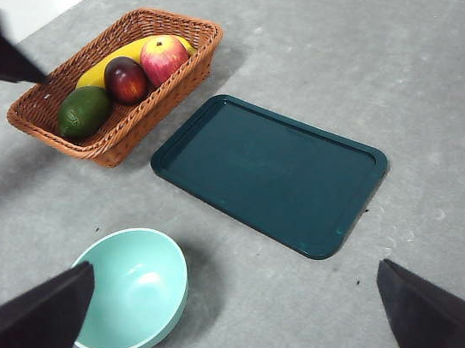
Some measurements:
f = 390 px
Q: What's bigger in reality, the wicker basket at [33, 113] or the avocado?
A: wicker basket
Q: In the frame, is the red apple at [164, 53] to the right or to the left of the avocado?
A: right
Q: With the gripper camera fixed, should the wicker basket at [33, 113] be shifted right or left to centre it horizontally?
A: right
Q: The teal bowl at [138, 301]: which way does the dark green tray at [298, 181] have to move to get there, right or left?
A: left
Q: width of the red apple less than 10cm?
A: yes
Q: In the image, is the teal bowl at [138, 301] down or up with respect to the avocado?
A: down
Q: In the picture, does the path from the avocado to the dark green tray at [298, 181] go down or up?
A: down
